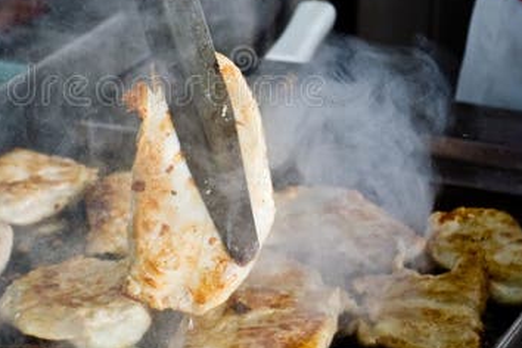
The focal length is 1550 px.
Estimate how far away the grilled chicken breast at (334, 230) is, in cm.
231.4
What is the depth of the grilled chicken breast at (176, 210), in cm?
202.0
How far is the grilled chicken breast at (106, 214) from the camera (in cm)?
234.8
